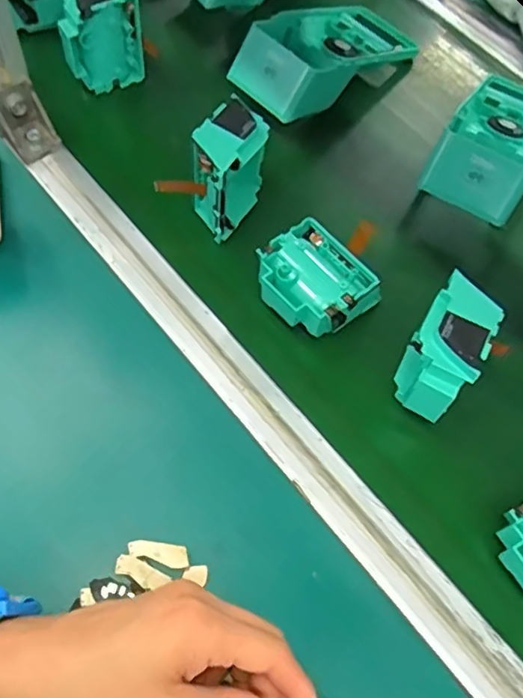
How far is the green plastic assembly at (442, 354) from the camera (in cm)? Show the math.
Opposite edges: (484, 292), (412, 413)
True size ≈ 9.3 cm
Size in the image = sqrt((484 - 412)^2 + (413 - 292)^2) = 141 px
Focal length ≈ 590 px
Distance from the camera = focal length * true size / size in the image = 590 * 9.3 / 141 = 38.9 cm
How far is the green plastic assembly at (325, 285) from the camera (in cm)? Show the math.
Opposite edges: (271, 239), (357, 317)
True size ≈ 8.5 cm
Size in the image = sqrt((357 - 271)^2 + (317 - 239)^2) = 116 px
Distance from the camera = focal length * true size / size in the image = 590 * 8.5 / 116 = 43.2 cm
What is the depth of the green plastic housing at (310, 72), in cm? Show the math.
Opposite edges: (242, 92), (378, 16)
True size ≈ 14.4 cm
Size in the image = sqrt((378 - 242)^2 + (92 - 16)^2) = 156 px
Distance from the camera = focal length * true size / size in the image = 590 * 14.4 / 156 = 54.5 cm
